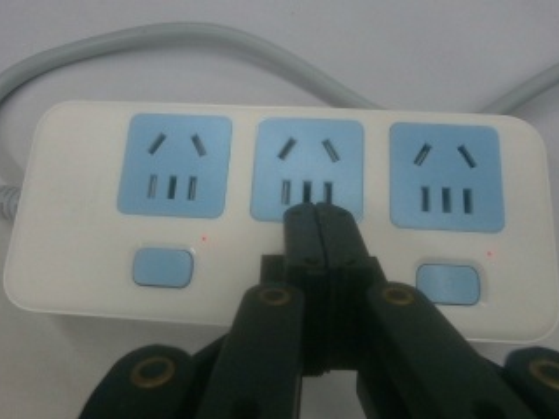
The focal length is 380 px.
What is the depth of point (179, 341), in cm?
13.4
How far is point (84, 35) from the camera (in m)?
0.169
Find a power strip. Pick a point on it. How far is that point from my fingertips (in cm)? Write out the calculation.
Where the fingertips would meet: at (310, 231), depth ≈ 11.2 cm
Power strip: at (75, 236), depth ≈ 11.7 cm
Forward = object depth − fingertip depth = 11.7 − 11.2 = 0.5 cm
Right of the fingertips ≈ -7.2 cm
Down from the fingertips ≈ 0.2 cm
Distance = √(forward² + right² + down²) = √(0.5² + (-7.2)² + 0.2²) = 7.2 cm
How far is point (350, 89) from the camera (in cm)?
15.7
